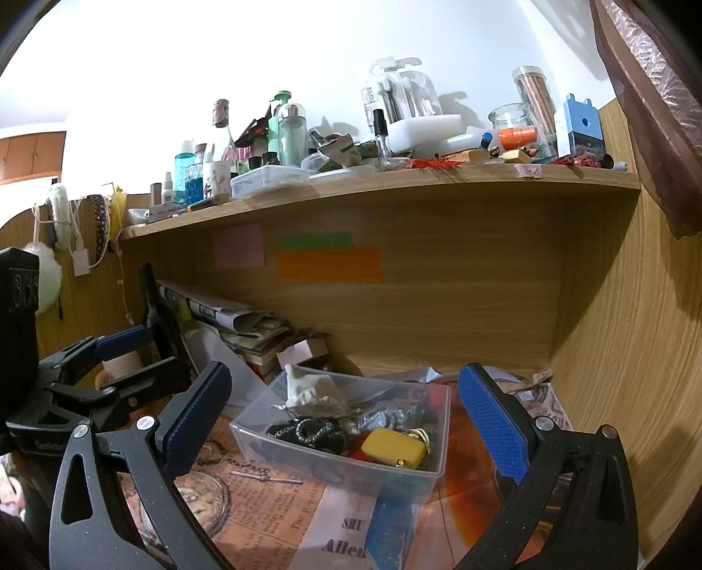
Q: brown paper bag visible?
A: No.
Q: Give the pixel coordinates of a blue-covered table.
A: Not in this picture.
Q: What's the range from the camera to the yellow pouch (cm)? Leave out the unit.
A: 24.7
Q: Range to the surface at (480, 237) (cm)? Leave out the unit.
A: 38.3
